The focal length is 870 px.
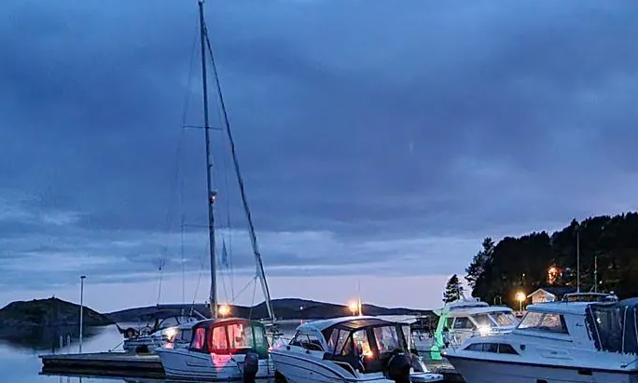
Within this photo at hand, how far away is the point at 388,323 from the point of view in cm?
2745

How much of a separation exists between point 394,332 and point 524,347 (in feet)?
17.2

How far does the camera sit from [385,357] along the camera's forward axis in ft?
88.1

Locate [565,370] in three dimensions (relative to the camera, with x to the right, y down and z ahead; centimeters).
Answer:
(651, 473, 2247)

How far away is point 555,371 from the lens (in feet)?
74.5

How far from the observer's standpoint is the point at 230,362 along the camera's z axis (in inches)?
1298

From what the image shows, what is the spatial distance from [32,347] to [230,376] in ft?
164

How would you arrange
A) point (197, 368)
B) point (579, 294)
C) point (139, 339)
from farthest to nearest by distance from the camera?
point (139, 339) > point (197, 368) > point (579, 294)

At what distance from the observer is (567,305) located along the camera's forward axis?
23367mm

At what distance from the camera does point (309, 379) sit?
28.3 m

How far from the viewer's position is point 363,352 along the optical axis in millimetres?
27232

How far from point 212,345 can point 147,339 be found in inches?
650

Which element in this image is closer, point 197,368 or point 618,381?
point 618,381

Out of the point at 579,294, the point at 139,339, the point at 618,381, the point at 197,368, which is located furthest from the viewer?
the point at 139,339

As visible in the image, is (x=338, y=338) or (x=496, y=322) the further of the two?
(x=496, y=322)

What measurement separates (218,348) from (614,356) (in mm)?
16454

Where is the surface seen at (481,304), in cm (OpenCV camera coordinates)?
(672, 467, 3542)

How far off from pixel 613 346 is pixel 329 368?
8995 mm

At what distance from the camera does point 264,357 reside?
33.9m

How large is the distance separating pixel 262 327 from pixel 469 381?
12.2 metres

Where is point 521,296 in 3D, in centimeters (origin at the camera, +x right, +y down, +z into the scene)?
(1343, 699, 5665)

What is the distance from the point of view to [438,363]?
3180cm

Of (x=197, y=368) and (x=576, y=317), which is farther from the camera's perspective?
(x=197, y=368)
